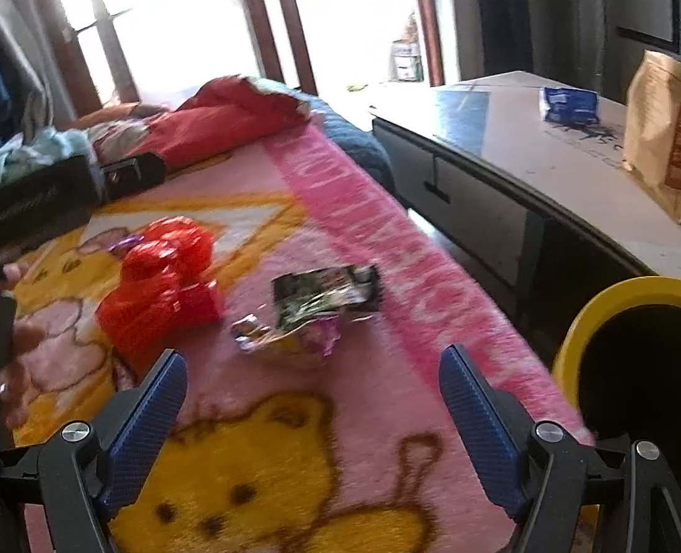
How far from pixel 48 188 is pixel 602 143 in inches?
36.83

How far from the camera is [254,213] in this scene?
385mm

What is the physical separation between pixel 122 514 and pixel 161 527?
0.03 meters

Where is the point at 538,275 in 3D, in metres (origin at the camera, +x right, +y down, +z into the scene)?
(0.375, 0.002, 0.658)

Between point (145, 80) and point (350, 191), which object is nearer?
point (350, 191)

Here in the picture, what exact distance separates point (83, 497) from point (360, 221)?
314 mm

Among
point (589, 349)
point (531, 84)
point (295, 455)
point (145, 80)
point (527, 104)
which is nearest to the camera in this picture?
point (295, 455)

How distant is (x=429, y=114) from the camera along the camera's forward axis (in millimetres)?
911

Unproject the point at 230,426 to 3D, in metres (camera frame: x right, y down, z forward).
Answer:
(-0.063, 0.089, 0.208)

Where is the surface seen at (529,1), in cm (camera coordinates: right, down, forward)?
(100.9, -137.6, 141.1)

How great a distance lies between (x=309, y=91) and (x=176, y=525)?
179.7 centimetres

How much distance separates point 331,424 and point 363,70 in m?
2.95

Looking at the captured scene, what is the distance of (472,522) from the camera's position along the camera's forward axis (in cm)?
14.8

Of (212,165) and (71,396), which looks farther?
(212,165)

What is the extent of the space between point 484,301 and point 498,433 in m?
0.19

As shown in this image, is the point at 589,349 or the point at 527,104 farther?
the point at 527,104

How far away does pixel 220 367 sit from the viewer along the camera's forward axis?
0.795ft

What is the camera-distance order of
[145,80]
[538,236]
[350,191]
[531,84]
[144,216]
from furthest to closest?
[145,80], [531,84], [538,236], [144,216], [350,191]

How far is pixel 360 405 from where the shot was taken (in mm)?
209

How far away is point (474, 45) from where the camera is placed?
4.858ft

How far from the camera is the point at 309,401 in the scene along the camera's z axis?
21.6 centimetres

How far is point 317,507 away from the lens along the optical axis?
16.6cm

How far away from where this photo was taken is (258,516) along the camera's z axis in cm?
16.5
